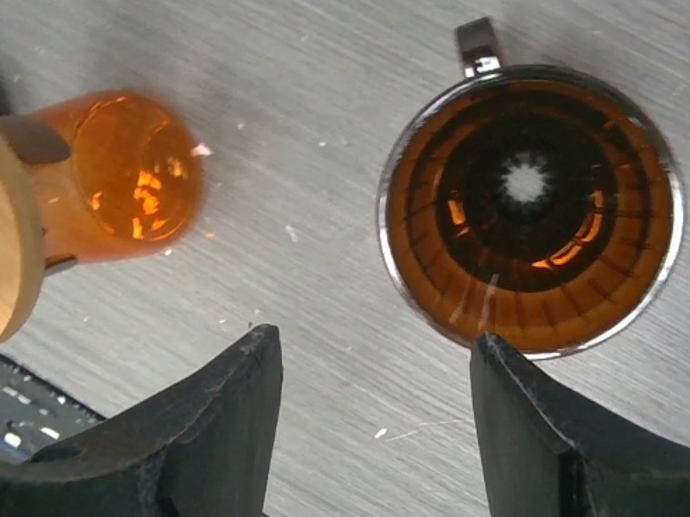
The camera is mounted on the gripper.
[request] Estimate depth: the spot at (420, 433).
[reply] Approx. 34.0 centimeters
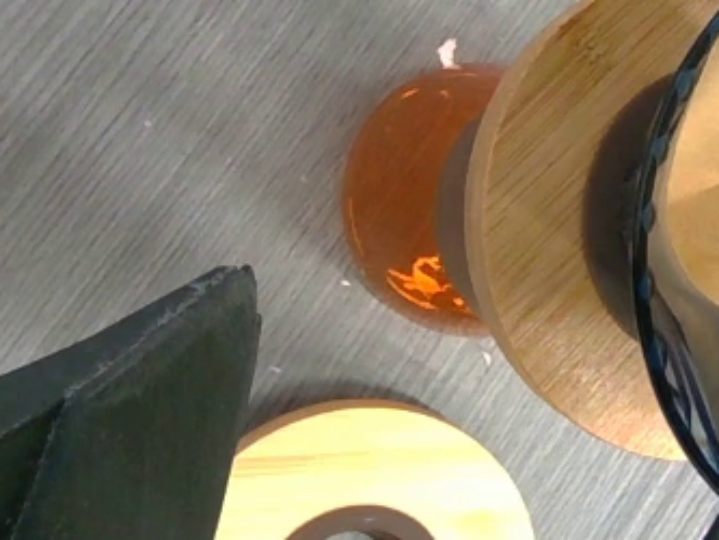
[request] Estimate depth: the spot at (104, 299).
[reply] Approx. 29.6 centimeters
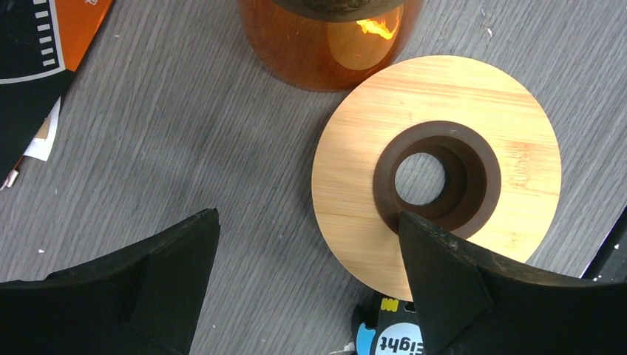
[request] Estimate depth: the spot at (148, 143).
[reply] Approx. 17.5 centimeters
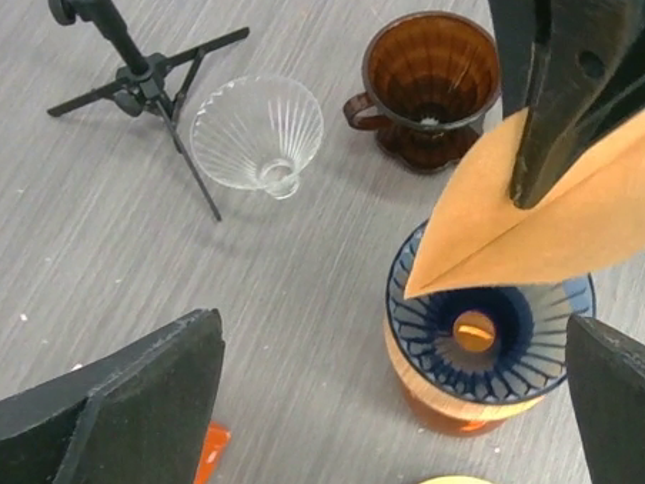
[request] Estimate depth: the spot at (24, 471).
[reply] Approx. 7.7 centimeters
